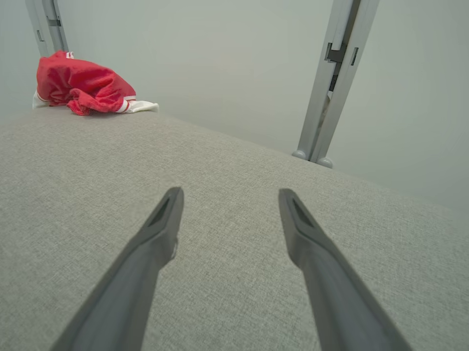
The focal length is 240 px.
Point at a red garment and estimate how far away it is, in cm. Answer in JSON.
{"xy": [80, 84], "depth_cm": 45.5}
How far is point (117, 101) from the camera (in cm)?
46.0
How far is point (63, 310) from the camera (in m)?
0.165
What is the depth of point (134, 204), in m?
0.249
